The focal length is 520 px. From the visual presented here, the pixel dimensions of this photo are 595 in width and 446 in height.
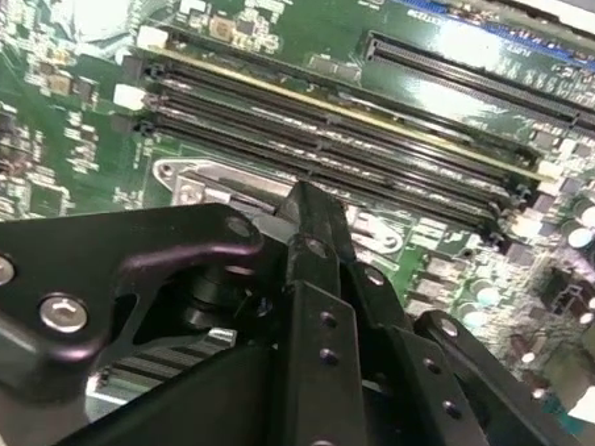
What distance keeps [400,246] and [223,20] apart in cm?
11.0

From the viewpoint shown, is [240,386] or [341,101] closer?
[240,386]

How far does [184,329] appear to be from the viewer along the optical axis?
4.11 inches

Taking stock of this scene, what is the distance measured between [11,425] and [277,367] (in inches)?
1.49

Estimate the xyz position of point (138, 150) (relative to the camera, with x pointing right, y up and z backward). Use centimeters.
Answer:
(-6.2, 2.8, -20.2)

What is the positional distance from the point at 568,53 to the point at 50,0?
0.18m

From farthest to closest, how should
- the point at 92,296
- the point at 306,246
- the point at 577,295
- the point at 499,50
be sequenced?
1. the point at 577,295
2. the point at 499,50
3. the point at 306,246
4. the point at 92,296

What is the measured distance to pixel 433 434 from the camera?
0.08 m

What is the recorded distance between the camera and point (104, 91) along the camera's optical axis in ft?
0.63

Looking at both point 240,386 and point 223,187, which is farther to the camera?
point 223,187

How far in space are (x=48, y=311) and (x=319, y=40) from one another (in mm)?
144

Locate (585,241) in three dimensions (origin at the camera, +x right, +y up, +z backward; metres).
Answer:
(0.110, -0.007, -0.204)

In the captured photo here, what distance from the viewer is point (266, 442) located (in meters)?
0.07

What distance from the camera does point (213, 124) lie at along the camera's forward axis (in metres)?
0.20

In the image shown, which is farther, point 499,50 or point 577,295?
point 577,295

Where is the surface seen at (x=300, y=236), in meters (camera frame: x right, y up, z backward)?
(0.001, -0.003, -0.122)

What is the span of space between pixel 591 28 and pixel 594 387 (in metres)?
0.15

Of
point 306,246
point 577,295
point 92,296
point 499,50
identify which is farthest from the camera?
point 577,295

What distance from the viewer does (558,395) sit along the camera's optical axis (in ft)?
0.73

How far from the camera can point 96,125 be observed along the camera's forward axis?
19.9 centimetres

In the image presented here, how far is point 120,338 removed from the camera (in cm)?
9.1

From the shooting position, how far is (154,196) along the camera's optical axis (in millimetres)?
210
